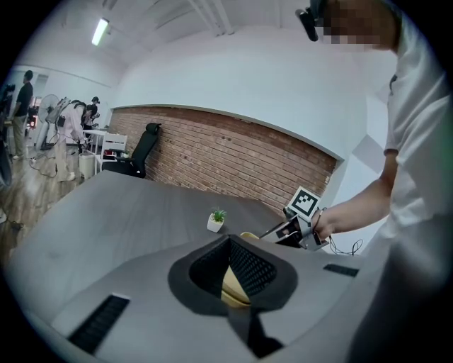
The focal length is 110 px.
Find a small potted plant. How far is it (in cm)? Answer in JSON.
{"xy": [216, 220], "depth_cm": 36.8}
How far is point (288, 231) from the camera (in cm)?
23.1
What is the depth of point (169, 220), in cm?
33.3
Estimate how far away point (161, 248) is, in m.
0.225
